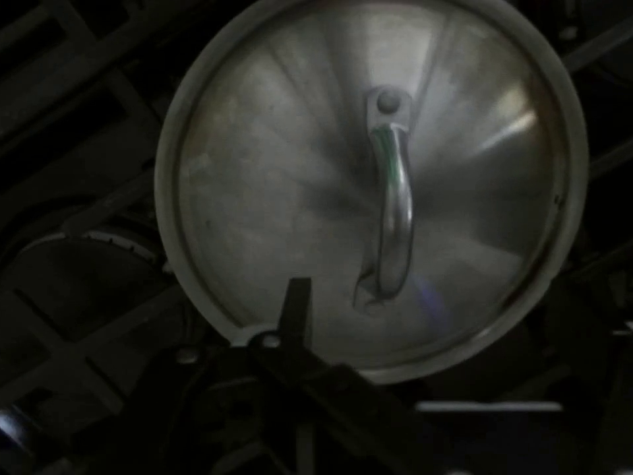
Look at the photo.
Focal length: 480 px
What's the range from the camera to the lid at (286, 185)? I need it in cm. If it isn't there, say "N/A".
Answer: ~18.7 centimetres.
